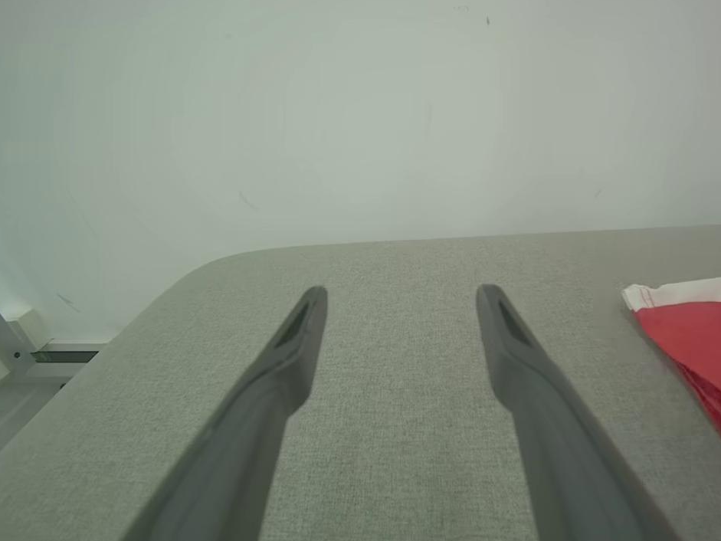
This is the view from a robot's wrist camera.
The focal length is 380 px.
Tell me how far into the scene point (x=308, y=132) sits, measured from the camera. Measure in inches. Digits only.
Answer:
24.0
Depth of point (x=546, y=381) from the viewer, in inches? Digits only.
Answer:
2.9
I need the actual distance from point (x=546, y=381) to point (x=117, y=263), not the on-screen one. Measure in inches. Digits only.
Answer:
35.5
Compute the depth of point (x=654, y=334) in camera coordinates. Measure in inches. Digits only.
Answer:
9.8
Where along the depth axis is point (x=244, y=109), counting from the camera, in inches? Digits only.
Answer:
24.2
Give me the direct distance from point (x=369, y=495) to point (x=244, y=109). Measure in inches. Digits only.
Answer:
23.2
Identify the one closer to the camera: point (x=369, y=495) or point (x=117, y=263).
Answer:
point (x=369, y=495)
